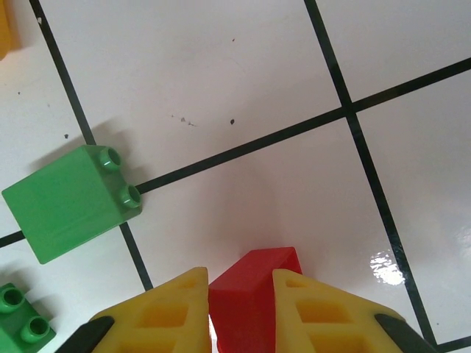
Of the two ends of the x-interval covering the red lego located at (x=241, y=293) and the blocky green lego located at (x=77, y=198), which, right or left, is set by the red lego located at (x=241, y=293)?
Right.
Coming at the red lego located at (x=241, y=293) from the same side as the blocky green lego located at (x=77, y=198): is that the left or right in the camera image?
Left.
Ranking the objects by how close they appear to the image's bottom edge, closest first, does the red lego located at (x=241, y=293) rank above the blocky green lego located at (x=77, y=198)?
Yes.
